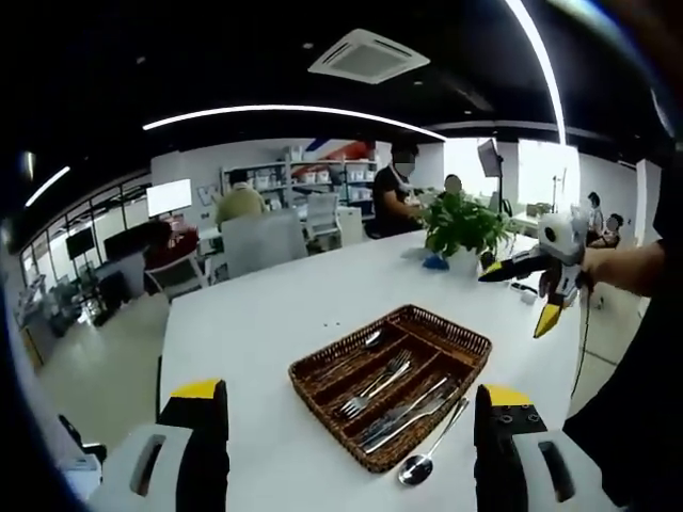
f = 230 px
Q1. What's the depth to the spot at (x=410, y=211)? Reply in plain English.
A1. Approximately 64.3 in.

Q2. What distance is there between the spot at (x=287, y=223) and the spot at (x=410, y=211)? Reply in plain English.
A2. About 36.8 in.

Q3. What's the distance to the white table at (x=256, y=320) from the camera position? Reply in plain English.
A3. Maybe 23.9 in.

Q4. Need depth of the spot at (x=537, y=196) from the camera. Reply in plain English.
A4. Depth: 131.8 in.

Q5. Is the spot at (x=505, y=325) more than 40 in from where the picture was taken? Yes or no?
A5. no

